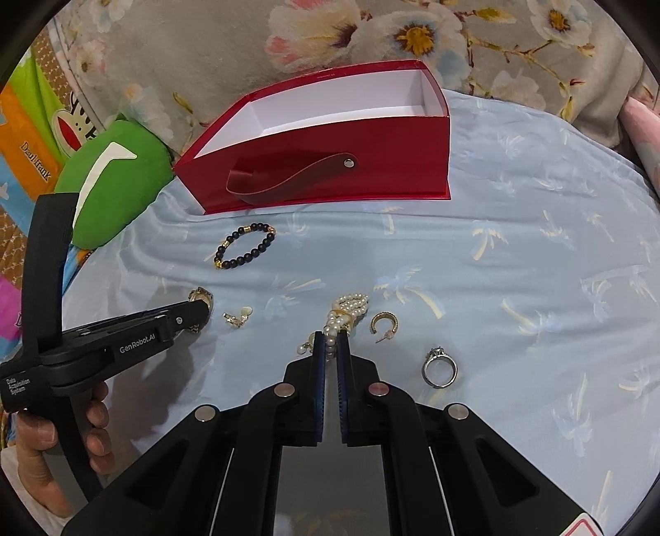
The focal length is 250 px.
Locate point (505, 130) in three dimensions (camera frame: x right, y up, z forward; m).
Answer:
(0.264, 0.223, 0.273)

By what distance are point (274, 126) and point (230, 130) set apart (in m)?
0.110

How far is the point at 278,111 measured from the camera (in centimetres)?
41.0

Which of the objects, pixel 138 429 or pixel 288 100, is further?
pixel 288 100

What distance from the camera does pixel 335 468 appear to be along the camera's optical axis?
11.0 centimetres

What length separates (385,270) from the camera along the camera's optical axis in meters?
0.193

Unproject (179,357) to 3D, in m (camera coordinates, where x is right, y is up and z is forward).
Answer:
(-0.129, -0.068, 0.180)

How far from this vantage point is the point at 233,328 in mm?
189

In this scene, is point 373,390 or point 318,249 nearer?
point 373,390

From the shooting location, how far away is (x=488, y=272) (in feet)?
0.557

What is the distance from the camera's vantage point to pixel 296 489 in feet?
0.342

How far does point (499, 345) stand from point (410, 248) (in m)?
0.105

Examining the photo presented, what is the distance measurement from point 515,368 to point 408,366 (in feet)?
0.228

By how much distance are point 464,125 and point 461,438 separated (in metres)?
0.407

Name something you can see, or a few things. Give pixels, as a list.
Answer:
- pearl bracelet (345, 313)
- silver ring (439, 367)

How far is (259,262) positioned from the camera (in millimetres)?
233

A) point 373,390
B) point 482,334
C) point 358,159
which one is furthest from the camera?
point 358,159

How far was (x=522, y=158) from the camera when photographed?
0.831 feet
